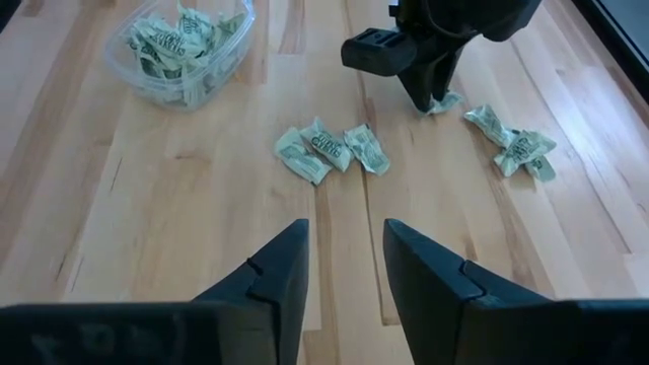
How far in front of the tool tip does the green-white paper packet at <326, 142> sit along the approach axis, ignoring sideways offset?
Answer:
Estimated 0.200 meters.
